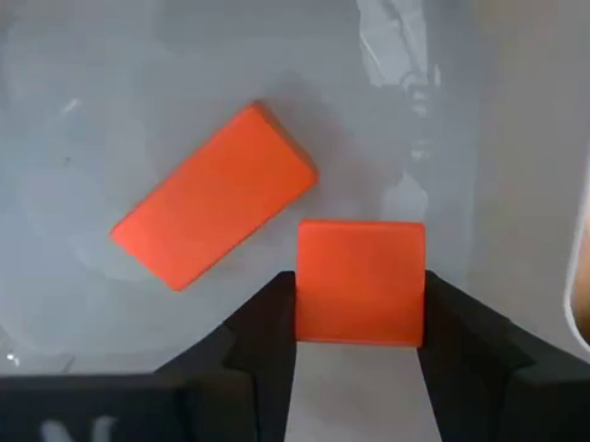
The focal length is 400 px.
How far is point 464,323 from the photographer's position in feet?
0.23

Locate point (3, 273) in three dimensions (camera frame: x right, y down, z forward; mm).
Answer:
(-104, 19, 149)

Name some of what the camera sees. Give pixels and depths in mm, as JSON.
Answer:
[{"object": "red-orange block", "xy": [360, 296], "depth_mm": 90}]

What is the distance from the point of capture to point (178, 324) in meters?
0.15

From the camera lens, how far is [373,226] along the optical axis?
0.09 m

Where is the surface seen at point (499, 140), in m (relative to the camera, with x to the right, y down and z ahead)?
(0.069, -0.027, 0.128)

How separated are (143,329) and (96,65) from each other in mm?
92

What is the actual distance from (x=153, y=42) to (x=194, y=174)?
0.05 meters

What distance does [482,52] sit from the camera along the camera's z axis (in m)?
0.12

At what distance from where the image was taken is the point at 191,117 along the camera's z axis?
5.17 inches

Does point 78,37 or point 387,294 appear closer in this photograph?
point 387,294

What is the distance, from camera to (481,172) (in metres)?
0.14

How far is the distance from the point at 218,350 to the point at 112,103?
0.316 ft

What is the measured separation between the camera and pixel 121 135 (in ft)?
0.43

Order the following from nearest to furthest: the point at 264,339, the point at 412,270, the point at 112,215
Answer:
the point at 264,339 → the point at 412,270 → the point at 112,215

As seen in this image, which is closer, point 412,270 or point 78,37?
point 412,270

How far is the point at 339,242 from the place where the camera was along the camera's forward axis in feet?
0.30
